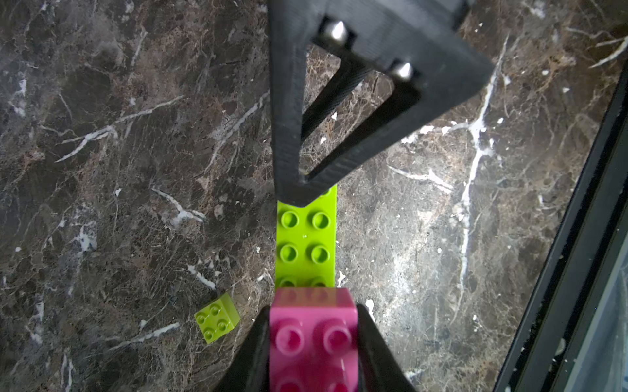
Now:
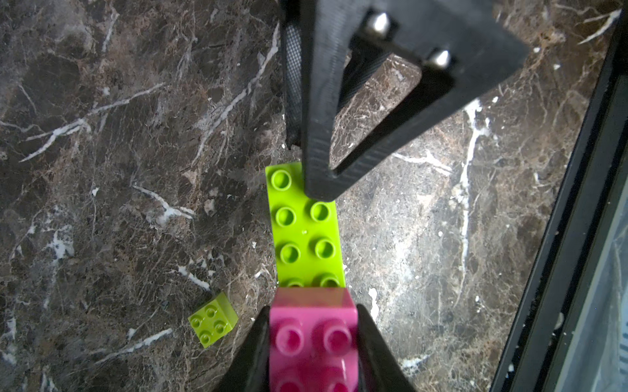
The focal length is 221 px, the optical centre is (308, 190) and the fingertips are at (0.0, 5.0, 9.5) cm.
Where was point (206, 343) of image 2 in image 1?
[209, 339]
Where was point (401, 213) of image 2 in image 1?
[401, 228]
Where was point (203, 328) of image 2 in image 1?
[207, 325]
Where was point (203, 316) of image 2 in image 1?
[208, 313]
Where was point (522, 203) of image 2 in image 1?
[524, 225]
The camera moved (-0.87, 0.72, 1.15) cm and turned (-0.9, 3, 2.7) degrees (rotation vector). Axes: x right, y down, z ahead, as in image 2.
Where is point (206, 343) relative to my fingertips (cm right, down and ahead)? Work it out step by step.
In image 1: (209, 339)
Lens distortion: small
Corrected for the turn = (209, 339) rotated by (0.9, -3, -2.7) degrees = (203, 342)
Parallax in x = 203 - 206 = -3 px, too small to triangulate
Depth ~ 20.2 cm
Right of the camera ~ -9.3 cm
Down from the camera ~ 13.2 cm
From the fingertips = (right, down, depth) - fingertips = (-9.3, 13.2, 20.2) - (0.0, 5.0, 9.5) = (-9.3, 8.2, 10.7) cm
Would closing now pinch that exact spot? no
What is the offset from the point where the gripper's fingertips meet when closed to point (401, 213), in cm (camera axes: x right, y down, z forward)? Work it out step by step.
In image 1: (401, 228)
Lens distortion: small
Corrected for the turn = (401, 228) rotated by (0.9, -3, -2.7) degrees = (389, 220)
Parallax in x = 389 - 401 = -12 px
Pixels from centre = 389 - 308 = 81 px
Depth = (focal length * move right - pixels from centre * move ahead) / parallax = (221 * (-0.87) - 81 * 1.15) / (-12) = (-192.27 - 93.15) / (-12) = -285.42 / (-12) = 23.8 cm
Right of the camera = (x - centre x) * depth / focal length = (401 - 308) * 23.8 / 221 = 10.0 cm
Down from the camera = (y - centre y) * depth / focal length = (213 - 190) * 23.8 / 221 = 2.5 cm
From the fingertips = (right, down, depth) - fingertips = (10.0, 2.5, 23.8) - (0.0, 5.0, 9.5) = (10.0, -2.5, 14.3) cm
Would closing now pinch that exact spot? no
